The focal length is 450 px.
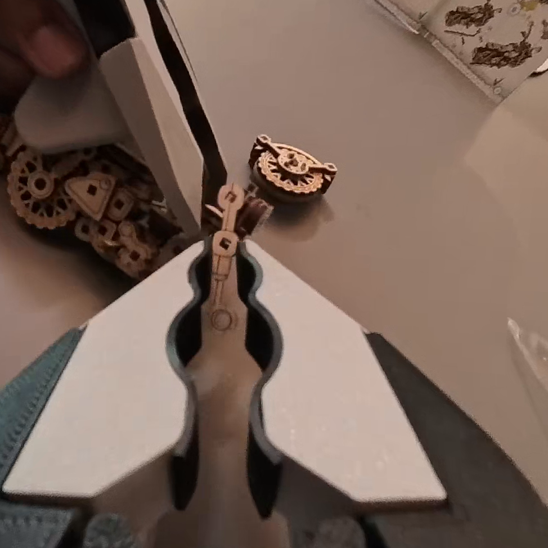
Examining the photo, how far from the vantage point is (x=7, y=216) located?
177 millimetres

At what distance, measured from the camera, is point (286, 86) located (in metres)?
0.292

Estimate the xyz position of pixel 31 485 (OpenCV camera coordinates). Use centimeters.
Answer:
(-3.5, 3.0, 6.1)

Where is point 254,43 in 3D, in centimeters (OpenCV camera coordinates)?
(-1.5, -15.3, 30.4)

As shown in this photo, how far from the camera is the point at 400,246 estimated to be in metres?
0.251

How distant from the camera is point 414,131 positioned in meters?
0.314

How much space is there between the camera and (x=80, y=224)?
16.8cm

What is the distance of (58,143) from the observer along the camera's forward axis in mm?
151

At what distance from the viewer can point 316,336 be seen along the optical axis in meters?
0.094

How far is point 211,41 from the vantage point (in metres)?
0.289

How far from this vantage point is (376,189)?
26.9 cm

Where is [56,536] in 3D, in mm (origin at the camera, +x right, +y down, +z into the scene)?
(-29, 34, 56)
